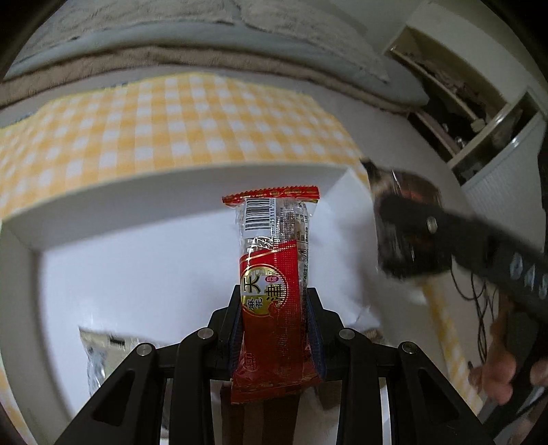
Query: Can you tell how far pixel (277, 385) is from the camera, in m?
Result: 0.091 metres
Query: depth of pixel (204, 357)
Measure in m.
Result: 0.065 metres
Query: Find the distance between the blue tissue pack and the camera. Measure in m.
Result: This image doesn't seem to have a blue tissue pack in it.
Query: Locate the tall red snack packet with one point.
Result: (274, 288)
